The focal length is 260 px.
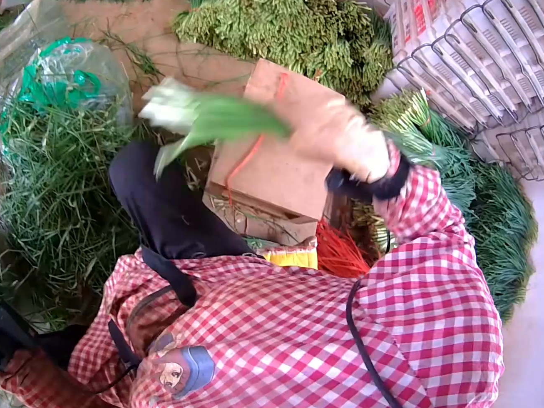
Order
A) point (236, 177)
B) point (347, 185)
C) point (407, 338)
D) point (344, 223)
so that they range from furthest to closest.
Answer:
point (344, 223) → point (236, 177) → point (347, 185) → point (407, 338)

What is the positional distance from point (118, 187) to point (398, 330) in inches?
15.83

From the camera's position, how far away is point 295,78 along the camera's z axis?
61.8 centimetres

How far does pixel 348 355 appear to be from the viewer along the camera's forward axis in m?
0.156

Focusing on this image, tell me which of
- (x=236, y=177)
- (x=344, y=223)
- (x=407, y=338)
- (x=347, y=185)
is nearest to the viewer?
(x=407, y=338)

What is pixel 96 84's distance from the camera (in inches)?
20.73

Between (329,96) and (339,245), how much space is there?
1.514 ft

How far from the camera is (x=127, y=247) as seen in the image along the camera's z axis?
1.918 ft

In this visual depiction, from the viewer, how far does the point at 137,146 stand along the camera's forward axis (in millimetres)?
337

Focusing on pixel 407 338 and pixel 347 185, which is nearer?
pixel 407 338

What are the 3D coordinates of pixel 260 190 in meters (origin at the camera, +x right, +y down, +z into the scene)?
(-0.025, -0.030, 0.564)

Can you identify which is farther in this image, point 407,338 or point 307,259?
point 307,259

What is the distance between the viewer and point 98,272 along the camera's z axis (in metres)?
0.551

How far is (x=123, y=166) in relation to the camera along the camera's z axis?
0.340 meters

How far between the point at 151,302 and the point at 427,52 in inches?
39.68

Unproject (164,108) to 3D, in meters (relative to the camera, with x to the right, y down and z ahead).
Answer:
(-0.137, -0.122, 0.296)

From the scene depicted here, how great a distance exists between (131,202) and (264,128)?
0.237 meters

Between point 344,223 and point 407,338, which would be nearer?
point 407,338

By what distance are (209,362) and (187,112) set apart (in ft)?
0.922

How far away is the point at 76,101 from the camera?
0.468 meters

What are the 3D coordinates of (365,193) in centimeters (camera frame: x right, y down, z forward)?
(10.9, -1.2, 28.5)

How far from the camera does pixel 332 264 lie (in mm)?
804

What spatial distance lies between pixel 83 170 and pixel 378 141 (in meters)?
0.626
